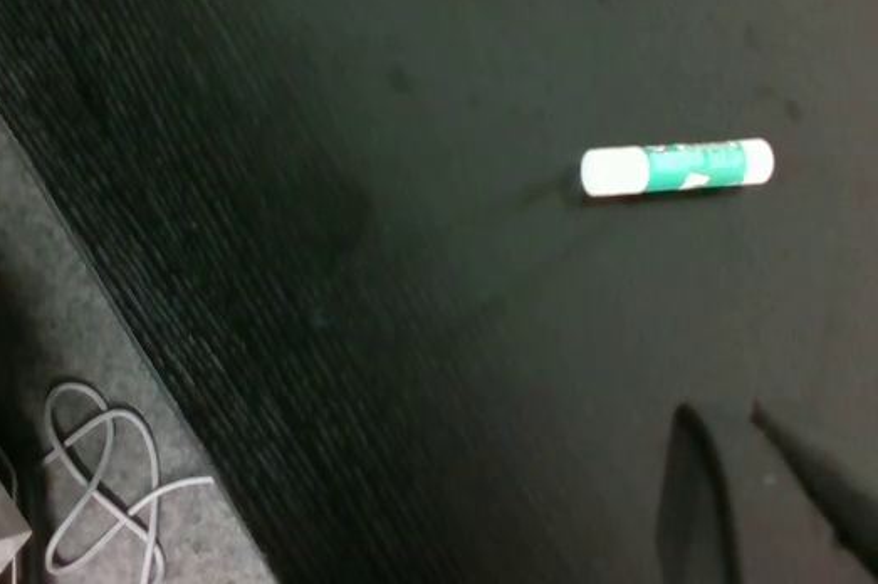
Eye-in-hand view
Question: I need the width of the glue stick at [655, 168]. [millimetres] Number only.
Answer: 20

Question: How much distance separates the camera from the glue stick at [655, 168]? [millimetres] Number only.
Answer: 444

